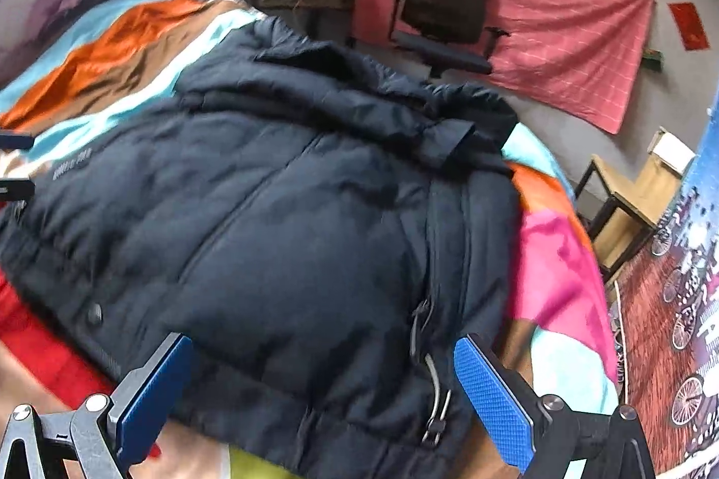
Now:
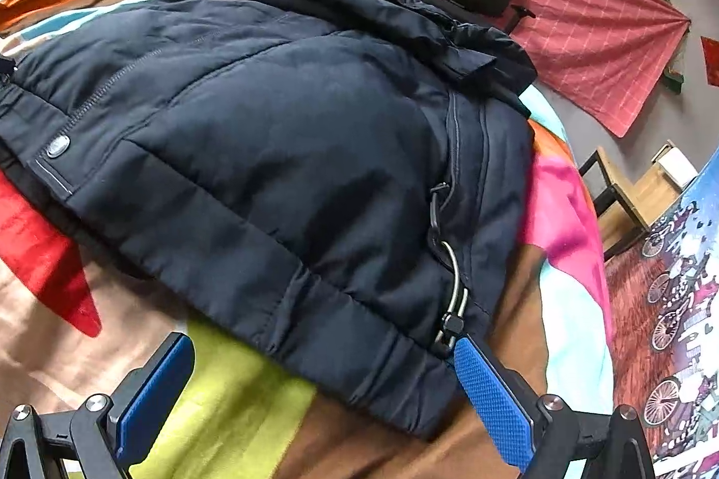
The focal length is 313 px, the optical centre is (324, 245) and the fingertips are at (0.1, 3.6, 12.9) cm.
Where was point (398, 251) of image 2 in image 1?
[384, 382]
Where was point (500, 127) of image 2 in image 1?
[481, 210]
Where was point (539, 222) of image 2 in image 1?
[528, 293]
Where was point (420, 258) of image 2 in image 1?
[404, 382]
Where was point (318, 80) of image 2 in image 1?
[301, 236]
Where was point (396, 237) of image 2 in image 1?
[381, 371]
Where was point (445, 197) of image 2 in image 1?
[426, 316]
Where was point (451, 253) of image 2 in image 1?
[432, 368]
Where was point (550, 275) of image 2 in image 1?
[542, 339]
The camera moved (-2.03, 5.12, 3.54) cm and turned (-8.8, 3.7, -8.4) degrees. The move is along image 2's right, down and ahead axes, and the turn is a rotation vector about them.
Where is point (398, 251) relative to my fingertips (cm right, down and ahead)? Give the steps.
Same point in image 1: (384, 382)
Lens distortion: too large to triangulate
Estimated depth: about 13.6 cm
Right of the camera = (x - centre x) * depth / focal length = (398 - 324) * 13.6 / 313 = 3.2 cm
Down from the camera = (y - centre y) * depth / focal length = (251 - 245) * 13.6 / 313 = 0.3 cm
Offset = (right, down, depth) - fingertips = (3.2, 0.3, 13.6) - (0.1, 3.6, 12.9) = (3.1, -3.3, 0.7) cm
Between the fingers? no
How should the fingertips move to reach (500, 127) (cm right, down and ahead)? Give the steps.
Same point in image 1: (481, 210)
Lens distortion: too large to triangulate
Estimated depth: about 23.6 cm
Right of the camera: about 15.8 cm
Down from the camera: about -10.7 cm
Offset = (right, down, depth) - fingertips = (15.8, -10.7, 23.6) - (0.1, 3.6, 12.9) = (15.7, -14.3, 10.7) cm
Between the fingers? no
